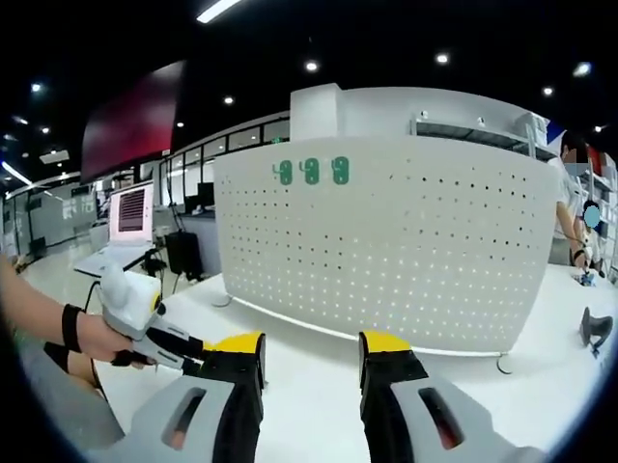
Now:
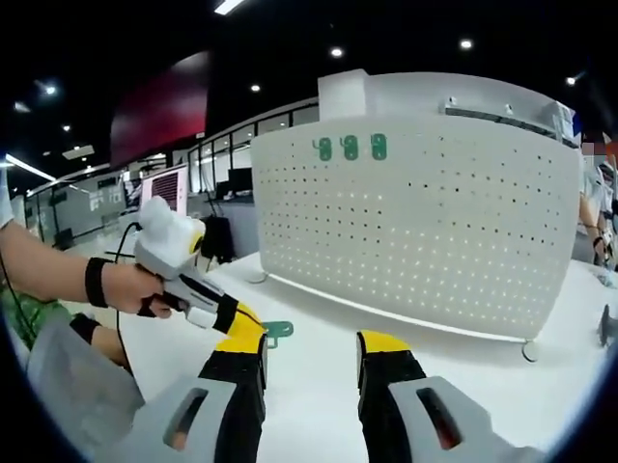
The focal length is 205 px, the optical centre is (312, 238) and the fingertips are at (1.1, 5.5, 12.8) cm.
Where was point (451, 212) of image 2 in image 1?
[417, 232]
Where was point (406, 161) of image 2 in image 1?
[370, 185]
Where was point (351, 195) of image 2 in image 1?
[311, 220]
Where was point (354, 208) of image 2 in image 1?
[315, 234]
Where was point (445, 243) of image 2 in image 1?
[410, 267]
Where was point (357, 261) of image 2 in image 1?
[319, 287]
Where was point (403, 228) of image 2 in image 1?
[365, 253]
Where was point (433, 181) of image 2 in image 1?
[398, 204]
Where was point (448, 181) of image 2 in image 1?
[415, 203]
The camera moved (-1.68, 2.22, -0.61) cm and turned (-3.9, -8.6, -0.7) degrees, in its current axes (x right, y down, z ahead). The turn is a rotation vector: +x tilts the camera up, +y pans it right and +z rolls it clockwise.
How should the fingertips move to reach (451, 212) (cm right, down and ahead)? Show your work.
Match in image 1: (417, 232)
Lens distortion: too large to triangulate
Depth by eye: about 25.9 cm
Right of the camera: about 21.3 cm
Down from the camera: about -4.0 cm
From the fingertips = (right, down, depth) - fingertips = (21.3, -4.0, 25.9) - (1.1, 5.5, 12.8) = (20.2, -9.5, 13.1) cm
Would closing now pinch that exact spot? no
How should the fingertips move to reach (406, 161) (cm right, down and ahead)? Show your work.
Match in image 1: (370, 185)
Lens distortion: too large to triangulate
Depth by eye: about 27.8 cm
Right of the camera: about 14.6 cm
Down from the camera: about -12.1 cm
From the fingertips = (right, down, depth) - fingertips = (14.6, -12.1, 27.8) - (1.1, 5.5, 12.8) = (13.5, -17.6, 15.0) cm
Would closing now pinch that exact spot? no
